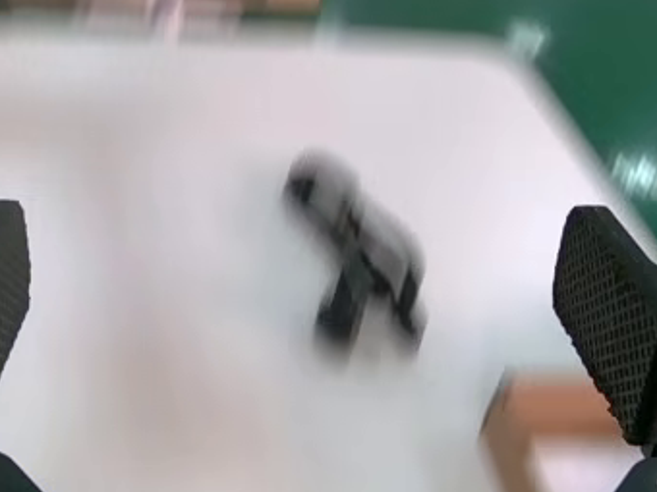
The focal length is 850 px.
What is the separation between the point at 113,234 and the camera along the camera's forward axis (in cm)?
63.0

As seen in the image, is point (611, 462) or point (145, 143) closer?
point (611, 462)

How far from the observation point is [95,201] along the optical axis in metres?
0.66

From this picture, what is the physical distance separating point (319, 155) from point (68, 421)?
32.2 centimetres

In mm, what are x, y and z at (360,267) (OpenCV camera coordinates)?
(20, 13, 581)

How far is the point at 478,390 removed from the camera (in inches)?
22.03

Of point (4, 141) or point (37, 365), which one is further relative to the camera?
point (4, 141)

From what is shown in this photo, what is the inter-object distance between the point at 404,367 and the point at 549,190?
9.59 inches

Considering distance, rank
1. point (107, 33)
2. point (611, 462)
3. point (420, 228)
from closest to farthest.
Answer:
point (611, 462) → point (420, 228) → point (107, 33)

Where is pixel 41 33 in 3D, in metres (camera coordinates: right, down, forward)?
(-0.296, -0.219, 0.831)

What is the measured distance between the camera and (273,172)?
2.307 feet

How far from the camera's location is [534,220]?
27.16 inches

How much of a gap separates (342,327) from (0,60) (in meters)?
0.46

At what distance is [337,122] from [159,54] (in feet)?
0.65

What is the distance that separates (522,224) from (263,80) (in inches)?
11.18

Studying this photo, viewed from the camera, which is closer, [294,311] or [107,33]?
[294,311]

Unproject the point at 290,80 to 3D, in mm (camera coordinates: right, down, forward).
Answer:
(-38, -161, 808)

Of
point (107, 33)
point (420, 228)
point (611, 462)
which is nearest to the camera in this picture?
point (611, 462)

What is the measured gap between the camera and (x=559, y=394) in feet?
1.69

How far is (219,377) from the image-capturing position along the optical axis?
0.55 m

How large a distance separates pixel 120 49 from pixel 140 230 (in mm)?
269

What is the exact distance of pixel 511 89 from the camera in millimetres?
835

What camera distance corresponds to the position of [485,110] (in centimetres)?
80.1
